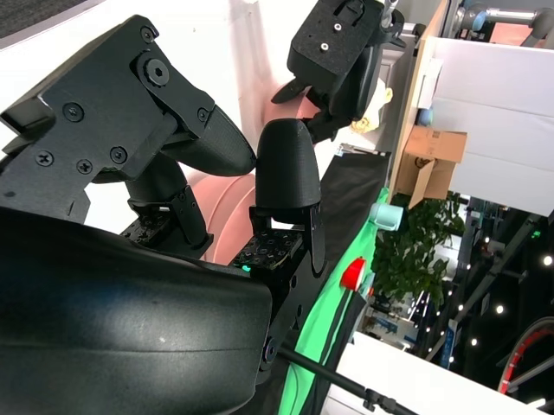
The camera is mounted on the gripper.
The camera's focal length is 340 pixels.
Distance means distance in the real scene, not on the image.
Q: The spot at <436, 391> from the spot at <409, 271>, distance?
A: roughly 2.00 m
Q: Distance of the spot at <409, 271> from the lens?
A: roughly 3.61 m
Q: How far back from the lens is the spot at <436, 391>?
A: roughly 1.71 m
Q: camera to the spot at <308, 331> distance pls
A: roughly 0.84 m
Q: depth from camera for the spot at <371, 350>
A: roughly 1.85 m
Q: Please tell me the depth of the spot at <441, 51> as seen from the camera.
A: roughly 1.75 m
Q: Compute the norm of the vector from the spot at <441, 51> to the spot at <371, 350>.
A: roughly 1.63 m
